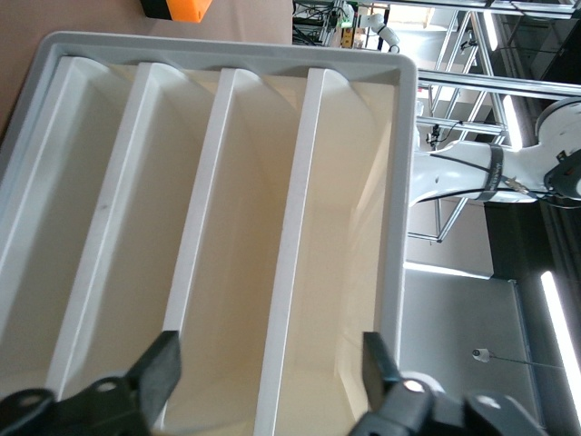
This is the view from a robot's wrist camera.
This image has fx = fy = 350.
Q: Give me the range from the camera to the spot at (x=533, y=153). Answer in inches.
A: 24.3 inches
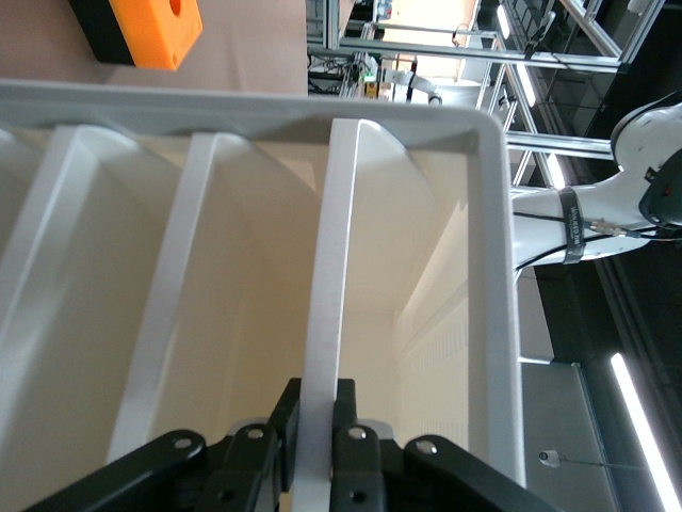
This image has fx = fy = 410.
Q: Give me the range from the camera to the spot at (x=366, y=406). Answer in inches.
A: 17.3 inches
